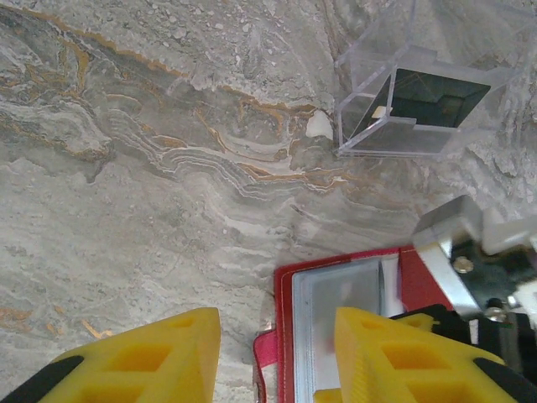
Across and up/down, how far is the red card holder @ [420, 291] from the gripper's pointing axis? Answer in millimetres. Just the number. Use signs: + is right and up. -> (112, -100)
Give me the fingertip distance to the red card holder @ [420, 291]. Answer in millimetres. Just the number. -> 199
